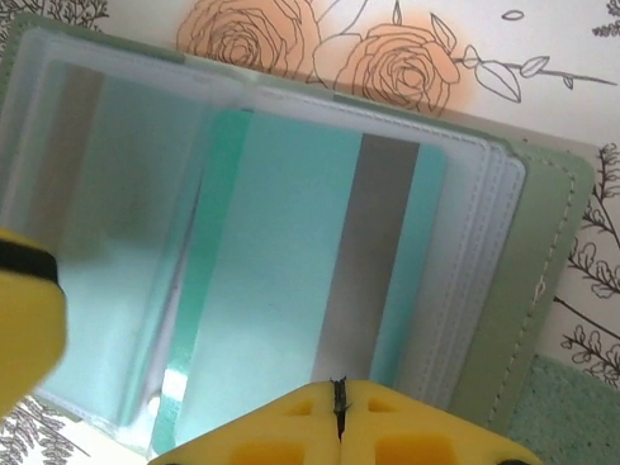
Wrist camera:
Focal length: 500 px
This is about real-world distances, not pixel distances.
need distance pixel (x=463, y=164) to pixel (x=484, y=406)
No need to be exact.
51 millimeters.

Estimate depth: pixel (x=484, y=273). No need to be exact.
101 millimeters.

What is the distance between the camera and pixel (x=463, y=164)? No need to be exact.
103 millimeters.

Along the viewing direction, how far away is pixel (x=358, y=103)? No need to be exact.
112 millimeters.

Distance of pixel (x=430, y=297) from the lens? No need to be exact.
105 millimeters.

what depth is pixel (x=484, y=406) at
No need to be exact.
102 millimeters.

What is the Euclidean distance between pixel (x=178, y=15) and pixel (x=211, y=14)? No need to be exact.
10 millimeters.

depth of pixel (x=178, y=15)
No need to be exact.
132 millimeters.

